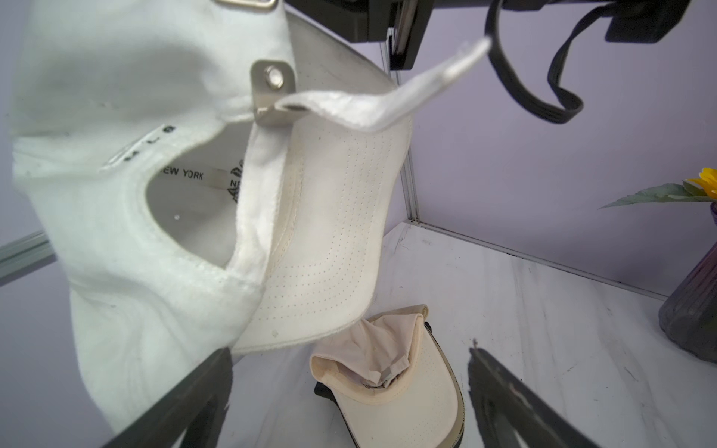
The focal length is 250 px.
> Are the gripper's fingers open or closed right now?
The gripper is open, with its two dark fingers spread apart.
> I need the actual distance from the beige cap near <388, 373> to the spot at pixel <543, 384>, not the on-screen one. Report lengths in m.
0.248 m.
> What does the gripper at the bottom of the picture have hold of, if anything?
It doesn't appear to be holding anything.
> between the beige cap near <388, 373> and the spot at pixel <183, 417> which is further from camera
The beige cap near <388, 373>.
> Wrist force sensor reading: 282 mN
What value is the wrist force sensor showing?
282 mN
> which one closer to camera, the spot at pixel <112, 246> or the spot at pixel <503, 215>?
The spot at pixel <112, 246>.
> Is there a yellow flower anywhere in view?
Yes, at the right edge.
